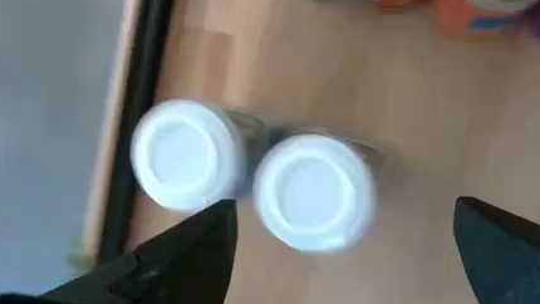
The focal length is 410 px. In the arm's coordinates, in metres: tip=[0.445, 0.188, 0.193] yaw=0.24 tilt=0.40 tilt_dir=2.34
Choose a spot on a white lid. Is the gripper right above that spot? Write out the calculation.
White lid: at (315, 182)
Where the gripper would land: (357, 195)
Error right in the picture ≈ -0.015 m
Error up in the picture ≈ 0.005 m
Picture right, in the arm's axes = (cos(yaw), sin(yaw)) = (cos(0.24), sin(0.24)) = (0.971, 0.238)
Picture up, in the arm's axes = (-sin(yaw), cos(yaw)) = (-0.238, 0.971)
Move = error right * picture right + error up * picture up = -0.015 * (0.971, 0.238) + 0.005 * (-0.238, 0.971) = (-0.016, 0.001) m
Target = tip + move = (0.445, 0.188) + (-0.016, 0.001) = (0.429, 0.189) m
Distance to move = sqrt((-0.016)^2 + 0.001^2) = 0.016 m
Lined up (within 0.02 m)? 0.016 < 0.02, so yes
